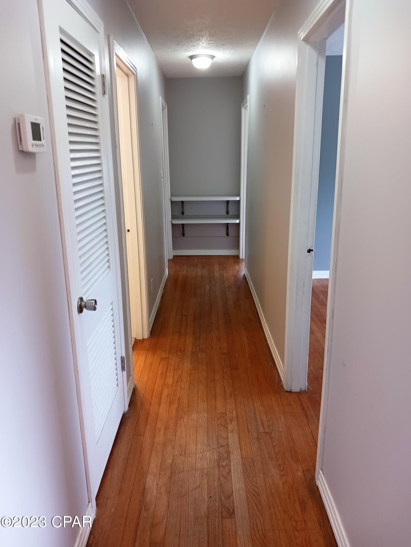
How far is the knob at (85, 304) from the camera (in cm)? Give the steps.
Edges: (77, 305), (97, 305)
Actual span ≈ 8.0 cm
Span in the image = 97 − 77 = 20 px
Focal length ≈ 430 px
Distance from the camera = focal length × actual span / span in the image = 430 × 8.0 / 20 = 172.0 cm
